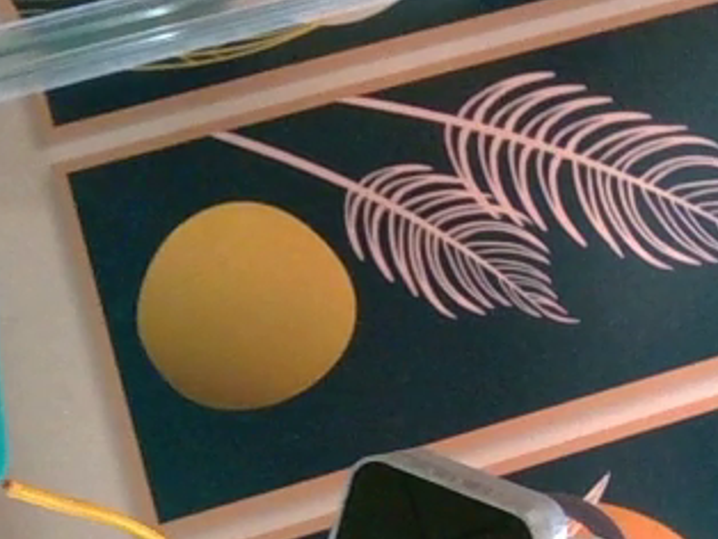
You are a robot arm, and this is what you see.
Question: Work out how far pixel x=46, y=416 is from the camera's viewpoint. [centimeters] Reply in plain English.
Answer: Looking through the camera, pixel x=46, y=416 is about 73.4 cm away.

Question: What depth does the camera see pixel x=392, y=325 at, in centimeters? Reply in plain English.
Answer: From the lens, pixel x=392, y=325 is about 76.0 cm away.

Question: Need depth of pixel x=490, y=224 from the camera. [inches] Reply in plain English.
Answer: The depth of pixel x=490, y=224 is 30.8 in.

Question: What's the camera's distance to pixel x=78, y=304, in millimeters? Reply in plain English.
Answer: Pixel x=78, y=304 lies at roughly 763 mm from the camera.

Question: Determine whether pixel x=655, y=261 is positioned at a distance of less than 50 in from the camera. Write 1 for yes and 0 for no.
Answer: 1

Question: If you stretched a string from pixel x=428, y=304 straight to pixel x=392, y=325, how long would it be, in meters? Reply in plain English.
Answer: Pixel x=428, y=304 and pixel x=392, y=325 are 0.036 m apart.

